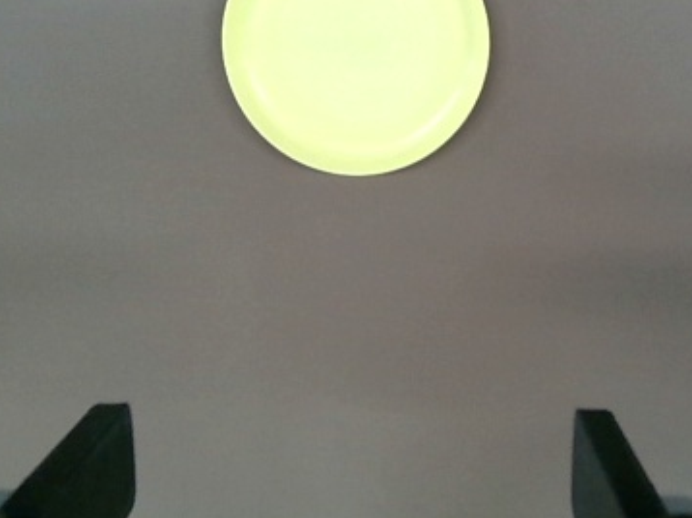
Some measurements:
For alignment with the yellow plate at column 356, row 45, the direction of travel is left.
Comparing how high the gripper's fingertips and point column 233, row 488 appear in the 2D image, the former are higher.
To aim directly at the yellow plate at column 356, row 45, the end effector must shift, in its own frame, up.
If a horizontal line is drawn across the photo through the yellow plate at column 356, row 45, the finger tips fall below it.
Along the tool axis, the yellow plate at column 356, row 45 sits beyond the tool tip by 37.4 cm.
